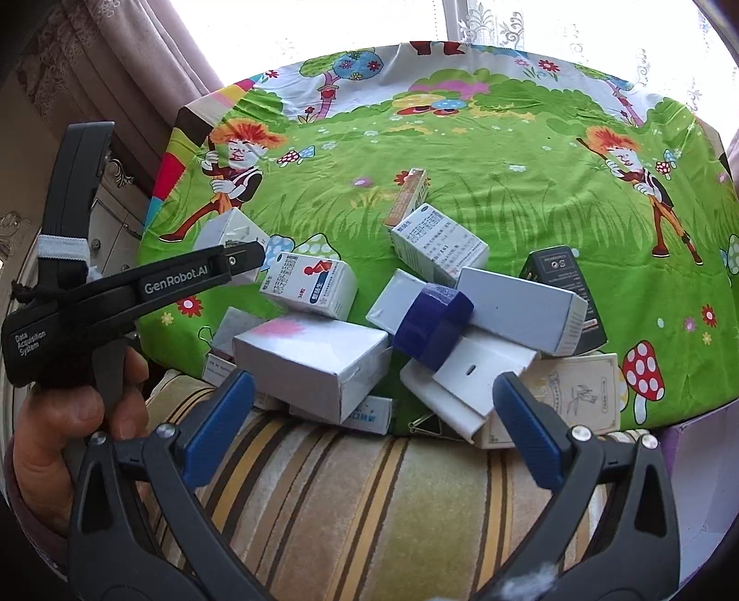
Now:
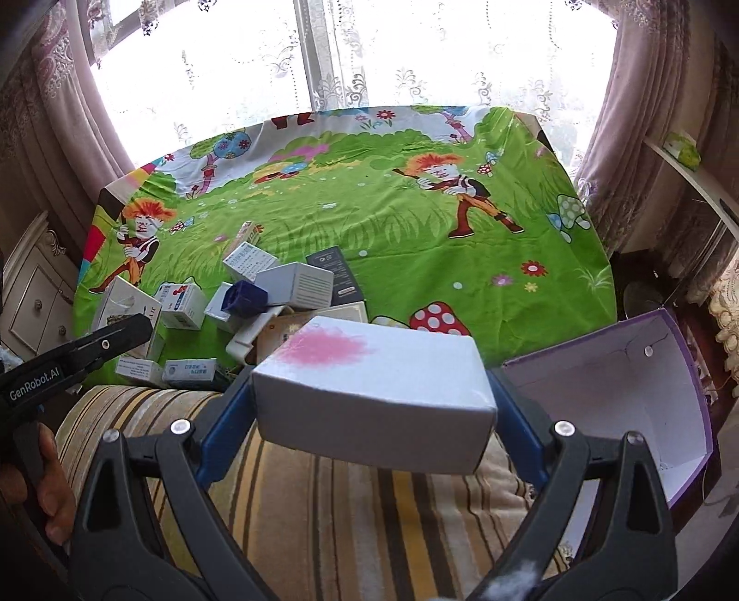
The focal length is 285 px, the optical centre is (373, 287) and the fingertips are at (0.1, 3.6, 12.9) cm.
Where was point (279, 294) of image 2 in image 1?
[527, 329]
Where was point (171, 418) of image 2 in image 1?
[334, 500]
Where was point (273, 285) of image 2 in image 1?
[509, 308]
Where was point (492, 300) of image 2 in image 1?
[682, 349]
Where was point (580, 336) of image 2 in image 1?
[726, 404]
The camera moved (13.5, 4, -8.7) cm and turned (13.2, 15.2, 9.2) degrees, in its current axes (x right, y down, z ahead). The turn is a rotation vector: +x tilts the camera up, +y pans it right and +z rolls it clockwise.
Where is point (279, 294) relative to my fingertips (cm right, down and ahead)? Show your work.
Same point in image 1: (527, 329)
Lens distortion: too large to triangulate
Depth ≈ 23.8 cm
Right of the camera ≈ -8.2 cm
Down from the camera ≈ 0.6 cm
From the fingertips = (right, down, depth) − fingertips = (-8.2, 0.6, 23.8) − (0.1, 3.6, 12.9) = (-8.3, -3.0, 10.9) cm
Is that point where the fingertips would close? no
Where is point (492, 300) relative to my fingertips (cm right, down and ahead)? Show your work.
Same point in image 1: (682, 349)
Lens distortion: too large to triangulate
Depth ≈ 29.3 cm
Right of the camera ≈ 13.0 cm
Down from the camera ≈ 1.5 cm
From the fingertips = (right, down, depth) − fingertips = (13.0, 1.5, 29.3) − (0.1, 3.6, 12.9) = (12.9, -2.1, 16.4) cm
Is that point where the fingertips would close? no
